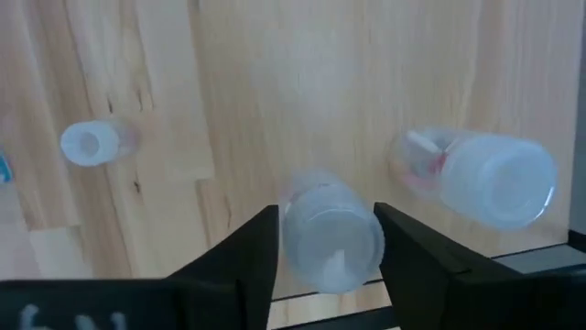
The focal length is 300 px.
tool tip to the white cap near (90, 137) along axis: 11.1 centimetres.
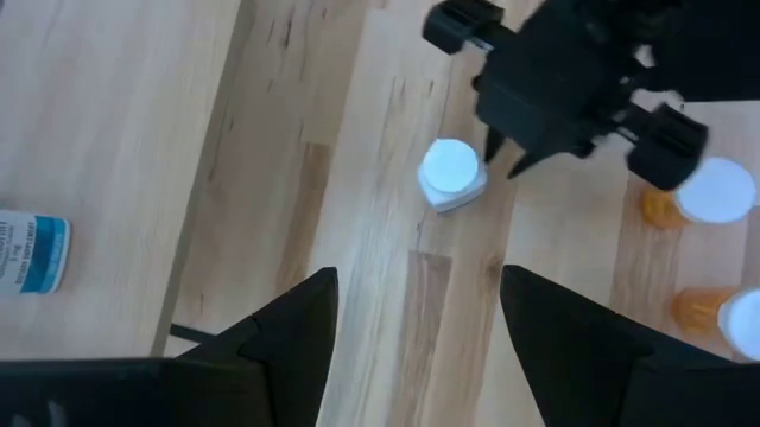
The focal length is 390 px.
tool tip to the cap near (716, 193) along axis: 14.7 centimetres.
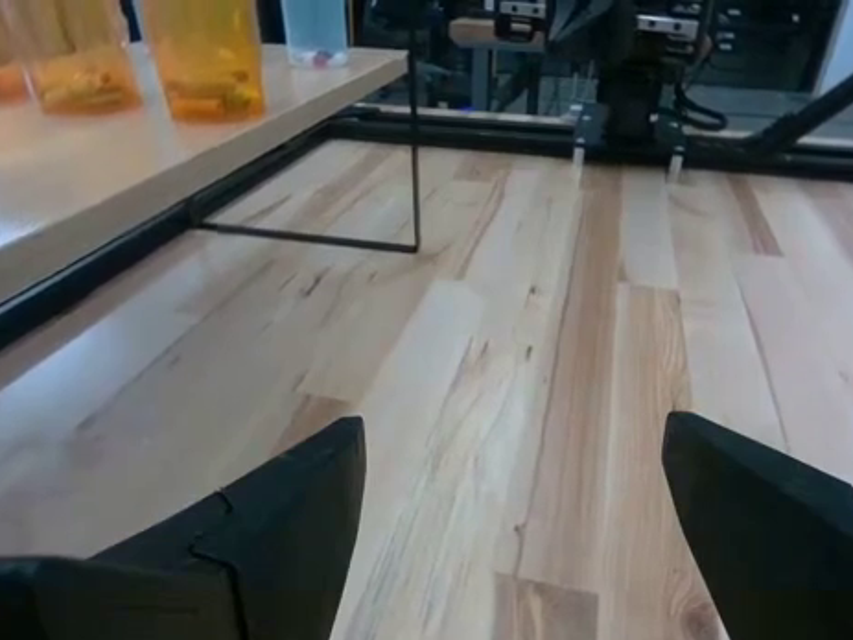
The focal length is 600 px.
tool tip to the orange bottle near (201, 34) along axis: 17.5 centimetres.
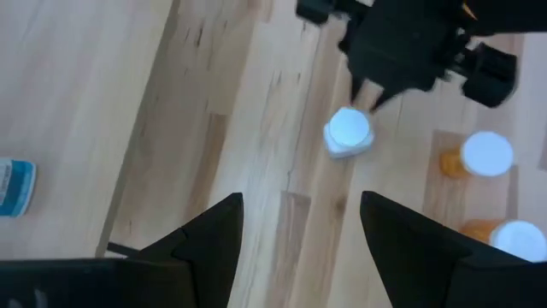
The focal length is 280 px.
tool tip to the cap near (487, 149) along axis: 16.2 centimetres.
